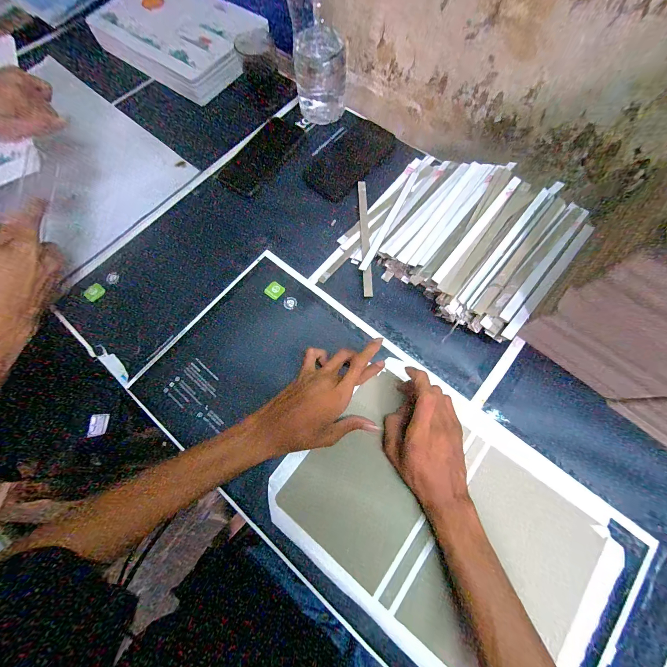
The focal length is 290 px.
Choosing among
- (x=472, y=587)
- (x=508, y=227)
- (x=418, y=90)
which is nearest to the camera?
(x=472, y=587)

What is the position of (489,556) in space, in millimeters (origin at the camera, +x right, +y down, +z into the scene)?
(156, 222, 289)

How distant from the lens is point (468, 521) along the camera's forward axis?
0.993 ft

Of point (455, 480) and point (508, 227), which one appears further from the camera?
point (508, 227)

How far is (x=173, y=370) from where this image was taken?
1.316ft

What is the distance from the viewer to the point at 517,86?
1.386 ft

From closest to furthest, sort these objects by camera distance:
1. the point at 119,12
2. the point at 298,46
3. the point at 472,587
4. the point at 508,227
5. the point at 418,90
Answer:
the point at 472,587 → the point at 508,227 → the point at 298,46 → the point at 418,90 → the point at 119,12

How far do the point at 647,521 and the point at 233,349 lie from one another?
54.5 cm

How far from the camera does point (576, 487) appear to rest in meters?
0.340

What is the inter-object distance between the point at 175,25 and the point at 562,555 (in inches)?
42.38

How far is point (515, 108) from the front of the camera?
445mm

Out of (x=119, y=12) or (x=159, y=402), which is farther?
(x=119, y=12)

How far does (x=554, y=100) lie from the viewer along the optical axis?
16.13 inches

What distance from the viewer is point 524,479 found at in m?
0.347

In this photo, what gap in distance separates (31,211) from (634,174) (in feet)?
2.711

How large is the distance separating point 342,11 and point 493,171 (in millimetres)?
367

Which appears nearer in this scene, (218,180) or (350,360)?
(350,360)

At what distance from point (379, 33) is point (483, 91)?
0.649 ft

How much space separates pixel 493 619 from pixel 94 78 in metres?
1.065

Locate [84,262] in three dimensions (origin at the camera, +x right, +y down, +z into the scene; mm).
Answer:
(-387, -110, 449)

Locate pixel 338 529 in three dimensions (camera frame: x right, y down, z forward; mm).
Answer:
(5, 229, 338)

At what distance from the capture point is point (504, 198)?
0.408m

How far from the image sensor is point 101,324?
42.7cm
